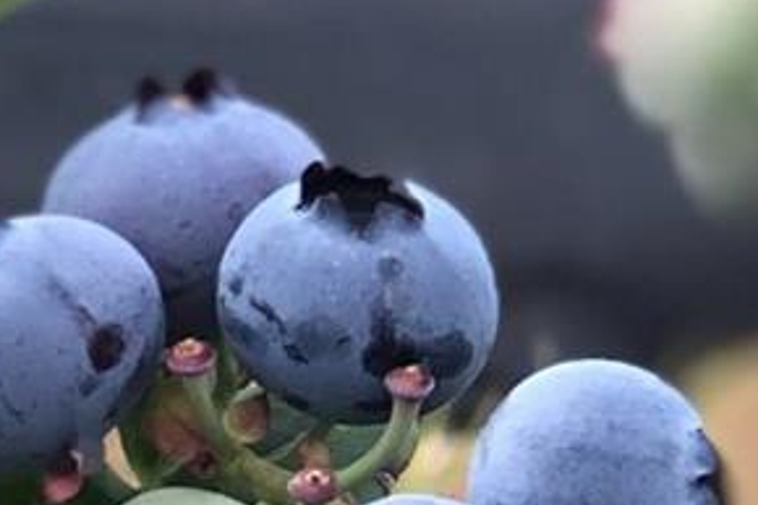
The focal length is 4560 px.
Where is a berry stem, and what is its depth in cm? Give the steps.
Position in the image: (218, 433)
Endpoints: (176, 344), (278, 503)
Size in the image = √((278 - 176)² + (503 - 344)²) = 189 px
Real size ≈ 1.0 cm
Distance from the camera = focal length · real size / size in the image = 4560 · 1.0 / 189 = 24.1 cm
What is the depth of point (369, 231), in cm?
24.4
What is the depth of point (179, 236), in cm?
26.0
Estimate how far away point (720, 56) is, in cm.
33.5
